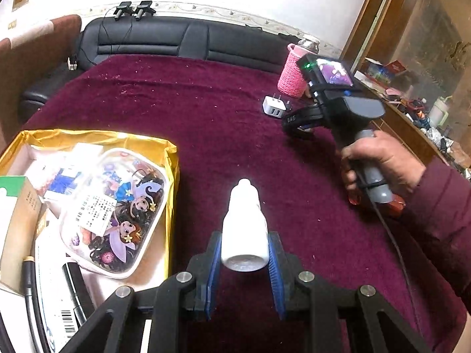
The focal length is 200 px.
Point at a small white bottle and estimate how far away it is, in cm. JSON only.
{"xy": [244, 220], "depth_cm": 11.1}
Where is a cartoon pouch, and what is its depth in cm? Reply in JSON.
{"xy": [120, 213], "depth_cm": 12.5}
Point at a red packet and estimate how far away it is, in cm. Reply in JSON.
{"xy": [397, 206], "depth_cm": 28.4}
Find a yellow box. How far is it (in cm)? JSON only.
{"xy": [172, 174], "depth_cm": 16.6}
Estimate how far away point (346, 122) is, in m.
0.207
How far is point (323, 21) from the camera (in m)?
1.268
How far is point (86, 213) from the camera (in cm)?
10.9
